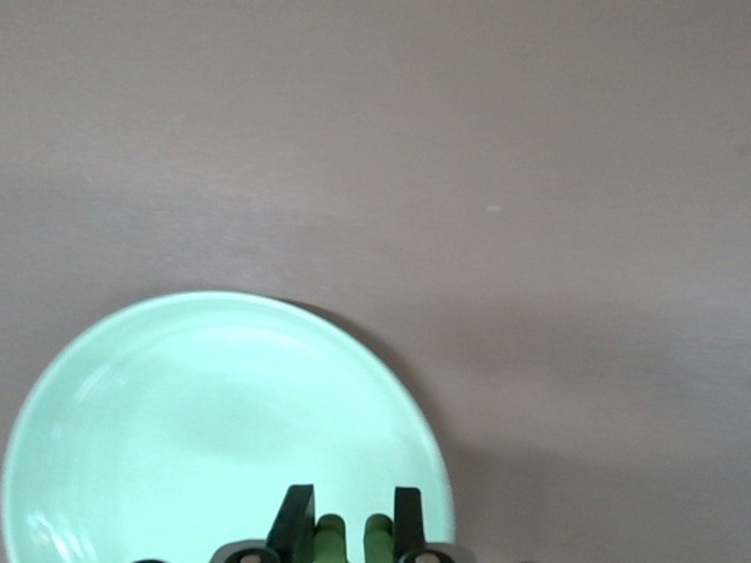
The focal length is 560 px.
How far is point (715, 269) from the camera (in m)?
0.24
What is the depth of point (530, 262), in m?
0.25
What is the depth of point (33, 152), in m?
0.26
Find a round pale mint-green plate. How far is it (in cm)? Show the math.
Location: (162, 438)
Opposite edges: (5, 469), (414, 405)
Size in the image = sqrt((414 - 5)^2 + (469 - 405)^2) = 414 px
Physical size ≈ 18.4 cm
Depth = focal length * physical size / size in the image = 560 * 18.4 / 414 = 24.9 cm
